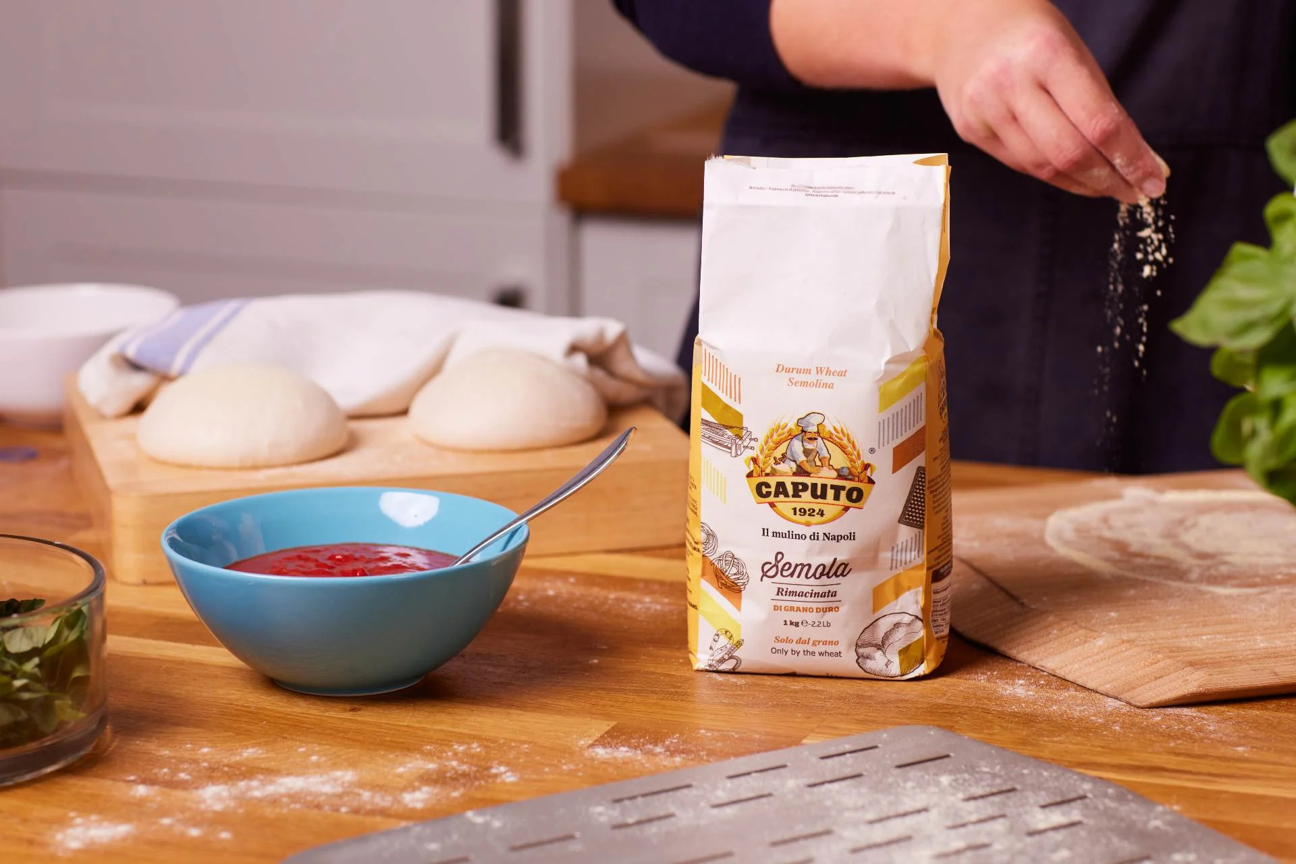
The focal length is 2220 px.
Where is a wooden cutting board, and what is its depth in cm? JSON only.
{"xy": [406, 464], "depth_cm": 128.2}
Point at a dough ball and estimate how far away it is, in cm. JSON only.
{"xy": [243, 419], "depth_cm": 126.0}
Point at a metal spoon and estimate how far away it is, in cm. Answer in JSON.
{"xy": [557, 492], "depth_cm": 109.8}
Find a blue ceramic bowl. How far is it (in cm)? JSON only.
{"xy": [343, 609], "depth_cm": 99.7}
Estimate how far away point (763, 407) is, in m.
1.04
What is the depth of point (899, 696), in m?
1.06
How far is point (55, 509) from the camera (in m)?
1.33
